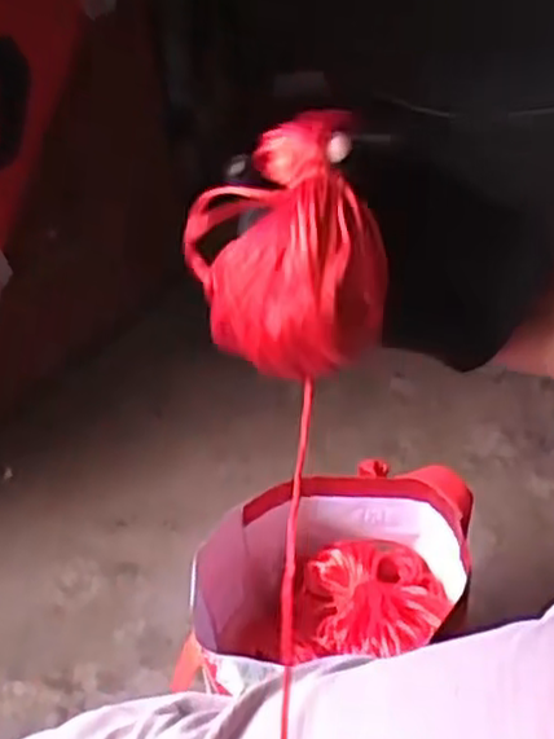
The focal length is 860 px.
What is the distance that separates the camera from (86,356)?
1.18m

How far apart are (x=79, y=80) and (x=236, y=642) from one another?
782mm

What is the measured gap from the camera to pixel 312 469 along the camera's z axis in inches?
41.24

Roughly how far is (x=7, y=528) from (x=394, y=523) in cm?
46.9

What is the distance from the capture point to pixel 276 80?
1.36 meters

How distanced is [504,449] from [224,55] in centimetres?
72.3

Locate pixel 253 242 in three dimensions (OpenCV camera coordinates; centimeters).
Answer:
(-1.0, -5.5, 36.9)

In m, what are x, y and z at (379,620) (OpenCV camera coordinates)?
(0.078, 0.189, 0.651)

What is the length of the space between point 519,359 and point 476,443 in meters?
0.62

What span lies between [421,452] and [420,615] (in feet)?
1.27

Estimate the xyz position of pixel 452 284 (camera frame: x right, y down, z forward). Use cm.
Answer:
(8.4, -4.1, 40.9)

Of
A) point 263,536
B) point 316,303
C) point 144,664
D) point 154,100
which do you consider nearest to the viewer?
point 316,303

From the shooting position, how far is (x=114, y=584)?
0.93 metres

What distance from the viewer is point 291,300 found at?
1.155ft

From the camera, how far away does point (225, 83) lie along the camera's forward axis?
134.2 cm

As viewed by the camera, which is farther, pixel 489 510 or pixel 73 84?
pixel 73 84

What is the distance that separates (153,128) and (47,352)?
40.9 centimetres

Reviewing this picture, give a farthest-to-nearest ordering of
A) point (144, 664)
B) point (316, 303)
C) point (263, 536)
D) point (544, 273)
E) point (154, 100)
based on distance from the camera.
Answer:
point (154, 100) > point (144, 664) > point (263, 536) > point (544, 273) > point (316, 303)

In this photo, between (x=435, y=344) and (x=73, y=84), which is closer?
(x=435, y=344)

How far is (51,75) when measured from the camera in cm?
114.0

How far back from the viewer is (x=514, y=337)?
411mm

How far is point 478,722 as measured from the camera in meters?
0.41

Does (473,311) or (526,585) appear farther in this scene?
(526,585)
